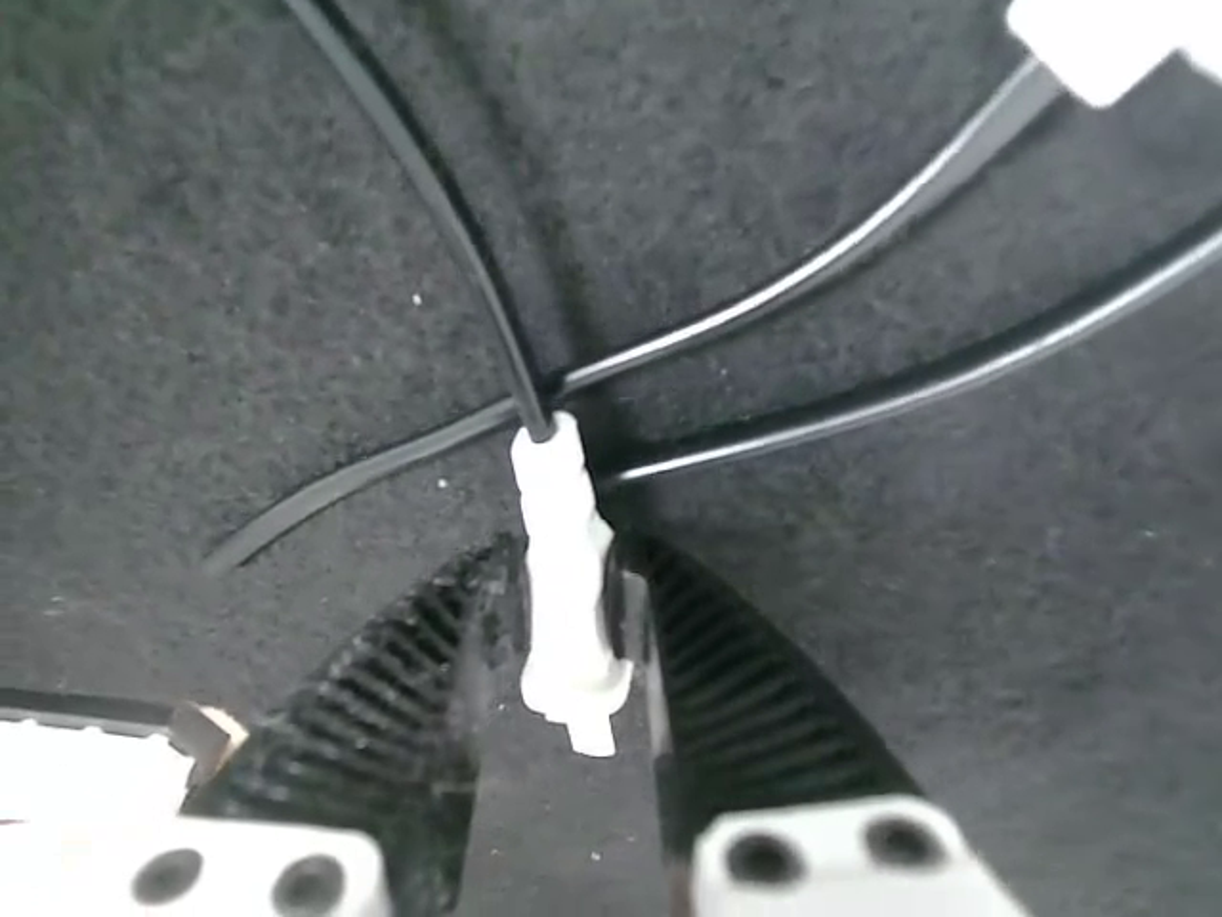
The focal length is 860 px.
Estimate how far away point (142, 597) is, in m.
0.151
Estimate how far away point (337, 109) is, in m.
0.095
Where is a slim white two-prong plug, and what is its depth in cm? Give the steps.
Location: (566, 583)
Opposite edges: (529, 586), (619, 582)
Apparent span = √((619 - 529)² + (586 - 582)²) = 90 px
Actual span ≈ 1.3 cm
Depth = focal length · actual span / apparent span = 860 · 1.3 / 90 = 12.4 cm
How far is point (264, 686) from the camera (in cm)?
16.0
